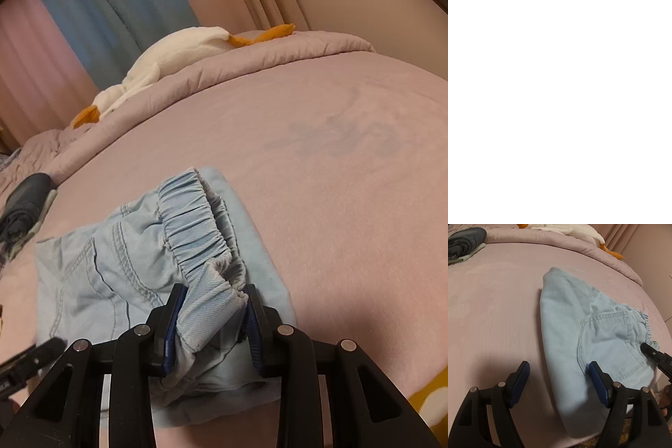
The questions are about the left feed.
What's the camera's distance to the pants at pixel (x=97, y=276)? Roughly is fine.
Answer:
about 14 centimetres
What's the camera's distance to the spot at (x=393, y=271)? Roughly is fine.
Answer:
about 10 centimetres
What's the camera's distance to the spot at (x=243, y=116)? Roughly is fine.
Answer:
about 29 centimetres
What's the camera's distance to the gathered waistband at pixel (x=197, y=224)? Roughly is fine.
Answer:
about 12 centimetres
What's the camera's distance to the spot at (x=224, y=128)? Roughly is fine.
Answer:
about 29 centimetres
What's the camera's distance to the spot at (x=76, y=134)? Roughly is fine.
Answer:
about 78 centimetres
